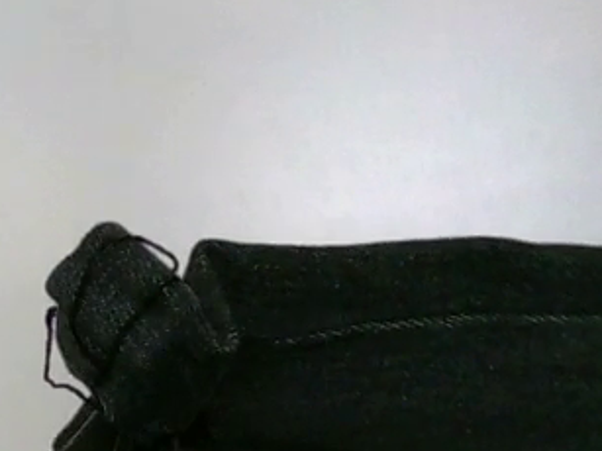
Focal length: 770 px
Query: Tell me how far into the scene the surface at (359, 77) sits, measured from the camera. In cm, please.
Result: Maybe 40.2 centimetres.
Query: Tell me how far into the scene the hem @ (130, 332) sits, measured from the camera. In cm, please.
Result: Maybe 11.9 centimetres.
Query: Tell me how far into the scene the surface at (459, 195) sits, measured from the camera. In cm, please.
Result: Maybe 39.1 centimetres.
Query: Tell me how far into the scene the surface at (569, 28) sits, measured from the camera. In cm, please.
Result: Maybe 40.4 centimetres.
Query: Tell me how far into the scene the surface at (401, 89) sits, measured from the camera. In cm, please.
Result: Maybe 40.1 centimetres.
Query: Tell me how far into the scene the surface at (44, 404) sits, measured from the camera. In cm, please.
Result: Maybe 37.8 centimetres.
